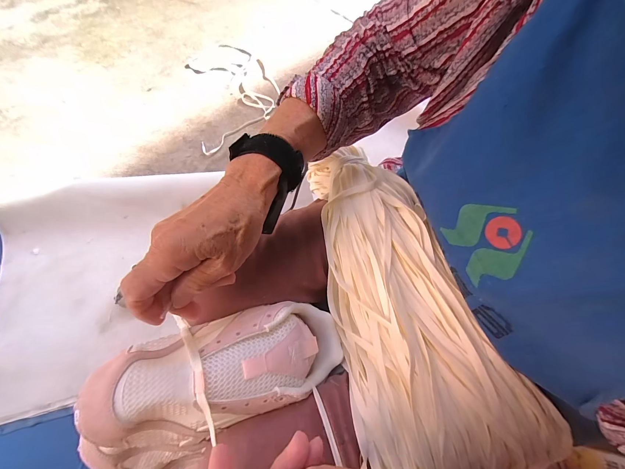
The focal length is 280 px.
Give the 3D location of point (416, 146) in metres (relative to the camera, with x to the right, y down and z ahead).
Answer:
(0.117, -0.099, 0.317)

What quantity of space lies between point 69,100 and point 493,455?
1.437m

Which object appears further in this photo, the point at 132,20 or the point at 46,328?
the point at 132,20

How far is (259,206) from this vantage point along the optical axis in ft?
0.703

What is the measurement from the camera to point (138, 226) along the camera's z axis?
748 mm

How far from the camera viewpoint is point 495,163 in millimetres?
209

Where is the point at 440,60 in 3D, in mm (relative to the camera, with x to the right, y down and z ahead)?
(111, -150, 244)

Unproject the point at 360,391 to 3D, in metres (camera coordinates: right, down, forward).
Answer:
(0.046, 0.151, 0.271)

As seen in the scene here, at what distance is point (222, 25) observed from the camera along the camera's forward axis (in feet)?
4.154

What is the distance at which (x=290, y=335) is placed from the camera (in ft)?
0.893

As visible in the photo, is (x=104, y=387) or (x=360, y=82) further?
(x=360, y=82)

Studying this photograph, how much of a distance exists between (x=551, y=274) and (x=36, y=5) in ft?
6.890

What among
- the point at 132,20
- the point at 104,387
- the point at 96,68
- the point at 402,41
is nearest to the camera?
the point at 104,387

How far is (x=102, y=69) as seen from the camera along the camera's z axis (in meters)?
1.071

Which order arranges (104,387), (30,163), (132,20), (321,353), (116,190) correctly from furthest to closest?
(132,20), (30,163), (116,190), (321,353), (104,387)

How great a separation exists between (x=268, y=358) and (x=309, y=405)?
0.208 feet

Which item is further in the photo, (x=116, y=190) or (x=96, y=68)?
(x=96, y=68)

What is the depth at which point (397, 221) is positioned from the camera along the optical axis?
30.7 cm

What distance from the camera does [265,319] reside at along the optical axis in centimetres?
26.9

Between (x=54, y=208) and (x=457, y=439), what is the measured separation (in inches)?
36.90

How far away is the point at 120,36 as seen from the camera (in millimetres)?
1190

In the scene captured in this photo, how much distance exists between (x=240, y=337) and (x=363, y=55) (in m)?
0.275

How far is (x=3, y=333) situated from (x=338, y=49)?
88.1 cm
